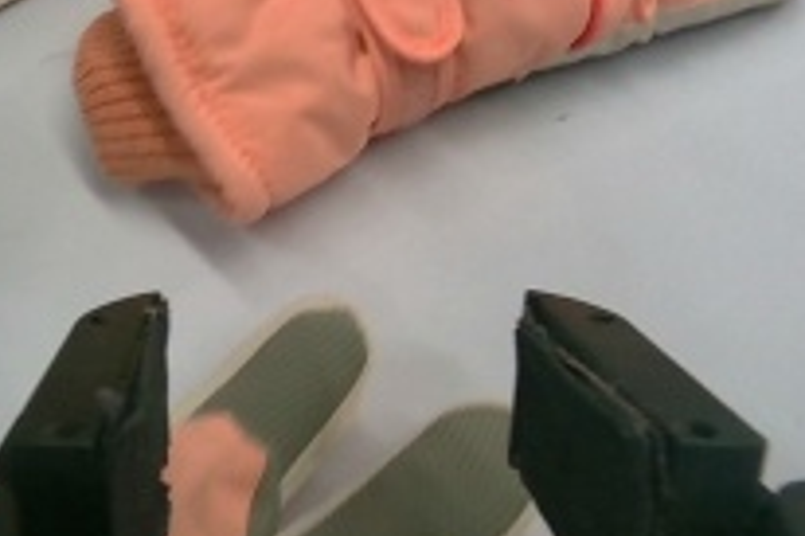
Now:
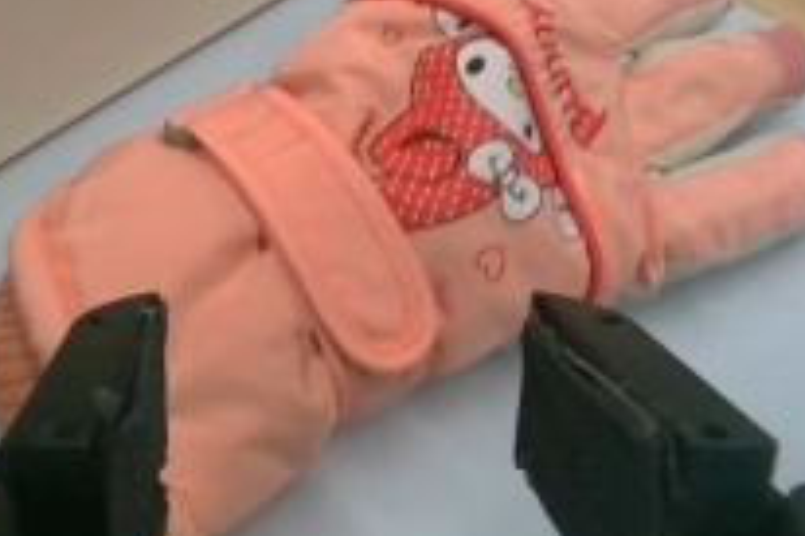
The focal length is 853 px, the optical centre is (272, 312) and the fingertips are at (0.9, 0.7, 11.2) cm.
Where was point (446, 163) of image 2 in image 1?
out of view
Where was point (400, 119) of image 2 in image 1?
out of view
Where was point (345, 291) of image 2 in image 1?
out of view
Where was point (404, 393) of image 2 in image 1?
[430, 108]
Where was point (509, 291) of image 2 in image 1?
[524, 7]
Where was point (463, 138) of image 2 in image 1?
out of view
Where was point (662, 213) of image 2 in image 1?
out of view
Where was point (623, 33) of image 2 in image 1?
out of view
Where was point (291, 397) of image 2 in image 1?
[341, 80]
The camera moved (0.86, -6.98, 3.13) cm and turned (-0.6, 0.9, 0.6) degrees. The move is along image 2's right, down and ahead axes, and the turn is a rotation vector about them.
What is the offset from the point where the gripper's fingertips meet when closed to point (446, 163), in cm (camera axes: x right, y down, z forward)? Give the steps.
Match in image 1: out of view, so can't triangulate
Depth by eye ≈ 16.6 cm
Right of the camera = (x - centre x) × depth / focal length = (446 - 272) × 16.6 / 853 = 3.4 cm
Down from the camera = (y - centre y) × depth / focal length = (163 - 312) × 16.6 / 853 = -2.9 cm
From the fingertips = (right, down, depth) - fingertips = (3.4, -2.9, 16.6) - (0.9, 0.7, 11.2) = (2.5, -3.6, 5.4) cm
Between the fingers? no
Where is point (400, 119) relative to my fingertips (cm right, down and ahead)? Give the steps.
Match in image 1: out of view, so can't triangulate
Depth by eye ≈ 17.4 cm
Right of the camera = (x - centre x) × depth / focal length = (400 - 272) × 17.4 / 853 = 2.6 cm
Down from the camera = (y - centre y) × depth / focal length = (119 - 312) × 17.4 / 853 = -3.9 cm
From the fingertips = (right, down, depth) - fingertips = (2.6, -3.9, 17.4) - (0.9, 0.7, 11.2) = (1.7, -4.6, 6.2) cm
Between the fingers? no
